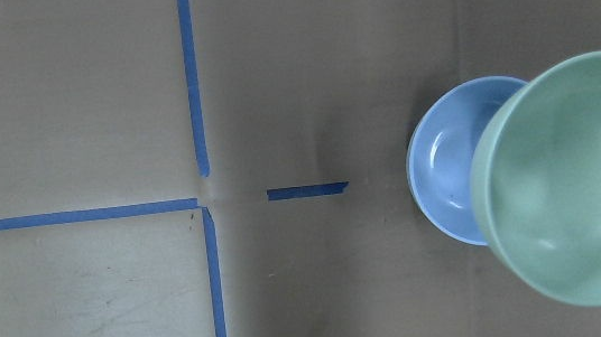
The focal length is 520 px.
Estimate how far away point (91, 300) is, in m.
0.480
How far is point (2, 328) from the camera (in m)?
0.482
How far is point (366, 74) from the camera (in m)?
0.458
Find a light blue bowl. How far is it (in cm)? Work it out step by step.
Position in the image: (445, 138)
Opposite edges: (439, 227), (476, 79)
Size in the image = sqrt((476 - 439)^2 + (227 - 79)^2) = 153 px
Physical size ≈ 12.3 cm
Distance from the camera = focal length * physical size / size in the image = 520 * 12.3 / 153 = 41.8 cm
